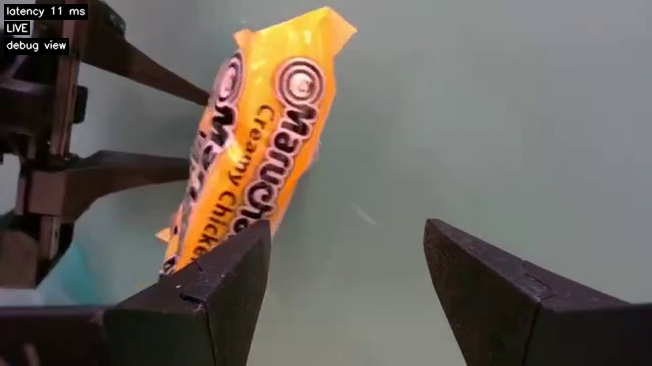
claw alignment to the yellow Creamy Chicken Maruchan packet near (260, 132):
left: 32 mm, then up: 33 mm
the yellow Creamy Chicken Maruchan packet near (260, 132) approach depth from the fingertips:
14 mm
